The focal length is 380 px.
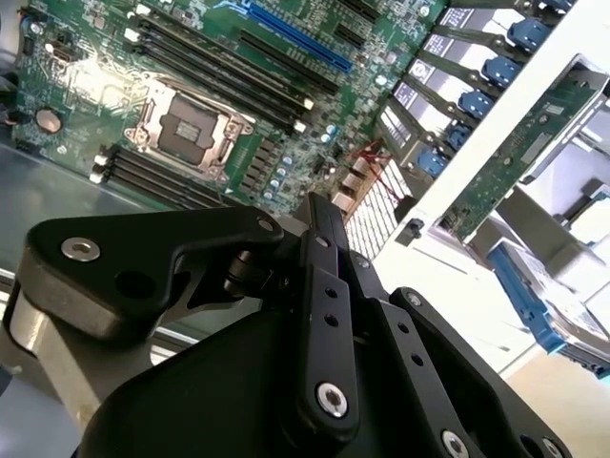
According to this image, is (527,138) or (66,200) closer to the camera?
(527,138)

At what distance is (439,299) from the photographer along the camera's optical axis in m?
0.476

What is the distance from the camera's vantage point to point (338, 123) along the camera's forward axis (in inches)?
13.30

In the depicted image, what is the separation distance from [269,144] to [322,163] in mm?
52

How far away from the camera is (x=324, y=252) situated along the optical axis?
0.112 m

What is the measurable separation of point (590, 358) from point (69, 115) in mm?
490

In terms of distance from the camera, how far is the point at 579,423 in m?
2.085

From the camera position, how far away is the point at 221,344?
7.2cm

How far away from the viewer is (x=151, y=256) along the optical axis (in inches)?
3.02

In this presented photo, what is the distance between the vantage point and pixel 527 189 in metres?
0.388

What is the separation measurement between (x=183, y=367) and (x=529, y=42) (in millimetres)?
222

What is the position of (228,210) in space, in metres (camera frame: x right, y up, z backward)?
(-0.021, 0.005, -0.105)

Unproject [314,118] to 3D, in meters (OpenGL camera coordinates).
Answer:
(0.009, 0.097, -0.335)

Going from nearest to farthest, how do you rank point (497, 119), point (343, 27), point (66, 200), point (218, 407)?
point (218, 407), point (497, 119), point (343, 27), point (66, 200)

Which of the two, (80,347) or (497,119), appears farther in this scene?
(497,119)

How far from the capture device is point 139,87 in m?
0.321

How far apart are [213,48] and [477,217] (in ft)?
0.863

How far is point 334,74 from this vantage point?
0.315 meters

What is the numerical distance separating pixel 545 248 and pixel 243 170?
0.267 m

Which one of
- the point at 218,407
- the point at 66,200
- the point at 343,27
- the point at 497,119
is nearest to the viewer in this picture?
the point at 218,407

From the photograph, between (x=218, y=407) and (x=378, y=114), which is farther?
(x=378, y=114)

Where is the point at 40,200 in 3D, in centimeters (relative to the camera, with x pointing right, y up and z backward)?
(-22.2, 2.3, -31.4)

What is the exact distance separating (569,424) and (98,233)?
2747 mm
